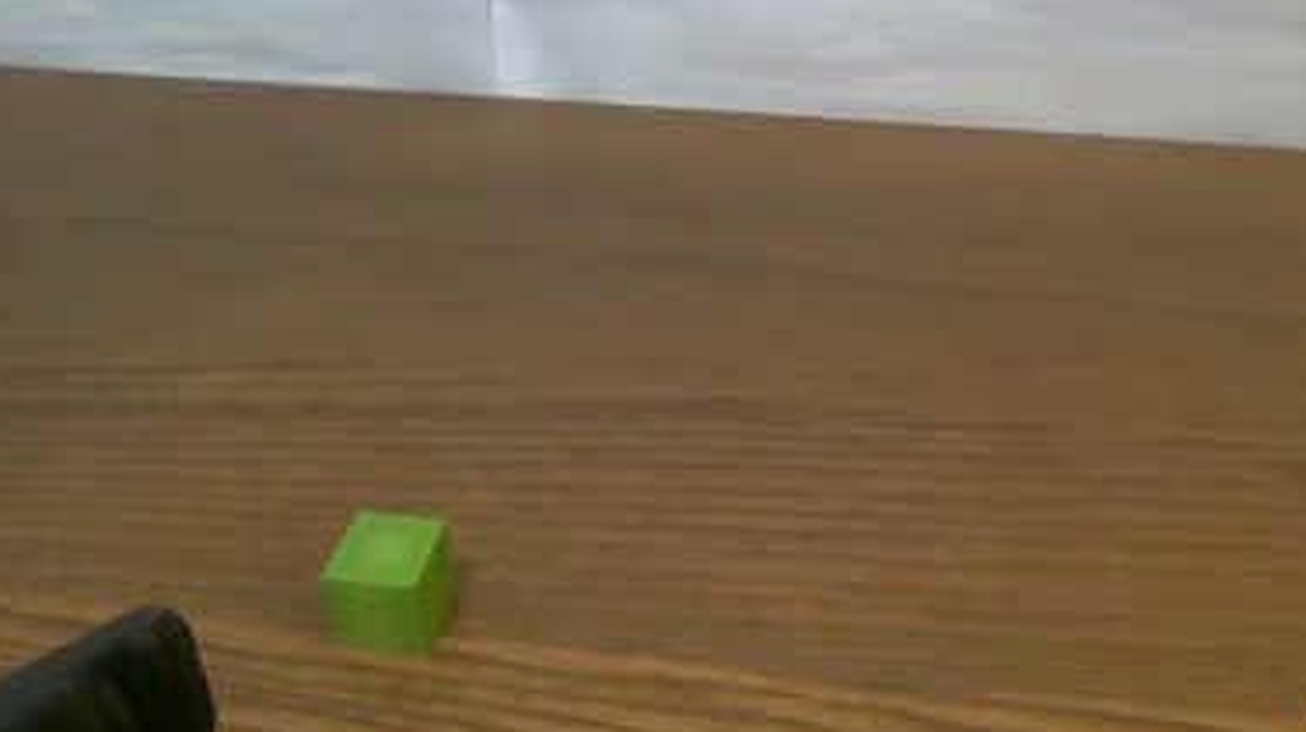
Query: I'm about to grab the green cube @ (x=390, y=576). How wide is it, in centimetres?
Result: 3.4 centimetres.
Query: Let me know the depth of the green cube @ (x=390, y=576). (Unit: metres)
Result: 0.308 metres.
